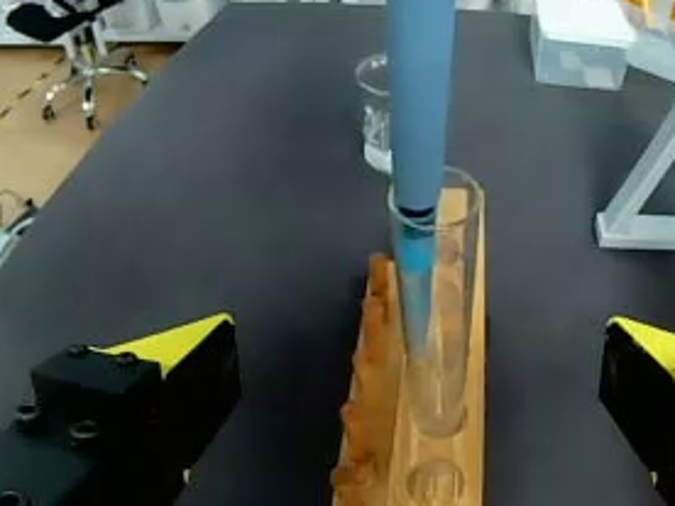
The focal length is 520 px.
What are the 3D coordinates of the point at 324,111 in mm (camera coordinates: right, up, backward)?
(-15, 138, -495)

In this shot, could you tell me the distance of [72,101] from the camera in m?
2.017

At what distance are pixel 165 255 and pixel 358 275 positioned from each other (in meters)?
0.150

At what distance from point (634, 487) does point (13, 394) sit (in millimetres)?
394

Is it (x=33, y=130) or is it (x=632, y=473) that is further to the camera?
(x=33, y=130)

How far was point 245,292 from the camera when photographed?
35.8 centimetres

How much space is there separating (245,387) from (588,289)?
0.234 m

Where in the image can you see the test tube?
(461, 333)

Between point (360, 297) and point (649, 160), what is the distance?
0.714 feet

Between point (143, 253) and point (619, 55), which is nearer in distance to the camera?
point (143, 253)

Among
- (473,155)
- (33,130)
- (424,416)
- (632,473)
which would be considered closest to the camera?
(424,416)

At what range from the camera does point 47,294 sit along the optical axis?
0.365m

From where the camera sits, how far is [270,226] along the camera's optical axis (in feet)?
1.306

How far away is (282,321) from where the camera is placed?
0.340 m

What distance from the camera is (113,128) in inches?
19.93

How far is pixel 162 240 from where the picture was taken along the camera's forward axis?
0.396 metres

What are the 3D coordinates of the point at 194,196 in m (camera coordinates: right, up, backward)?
(-0.122, 0.044, -0.427)

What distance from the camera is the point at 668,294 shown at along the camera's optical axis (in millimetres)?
311
